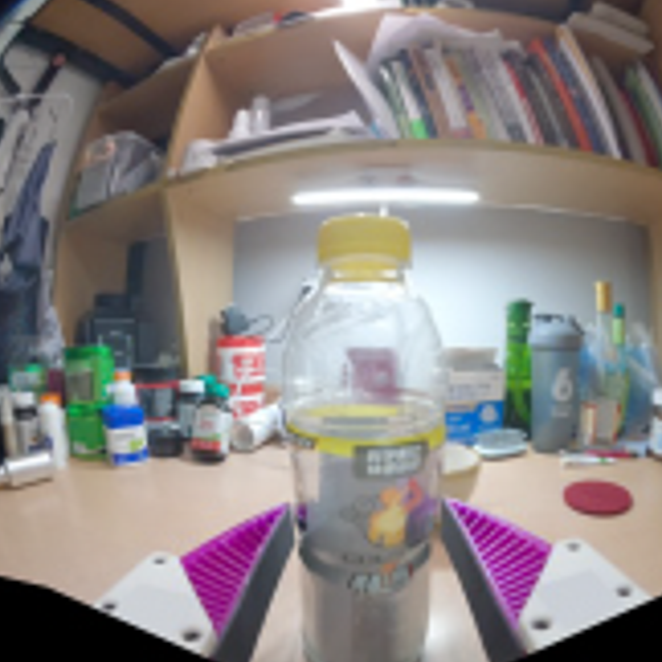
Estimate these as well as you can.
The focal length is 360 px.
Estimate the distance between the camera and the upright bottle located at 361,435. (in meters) 0.122 metres
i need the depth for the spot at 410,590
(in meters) 0.126 metres
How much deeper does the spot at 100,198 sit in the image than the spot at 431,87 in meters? 0.132 metres
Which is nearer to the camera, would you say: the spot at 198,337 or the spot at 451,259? the spot at 198,337
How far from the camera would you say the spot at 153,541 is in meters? 0.258 metres
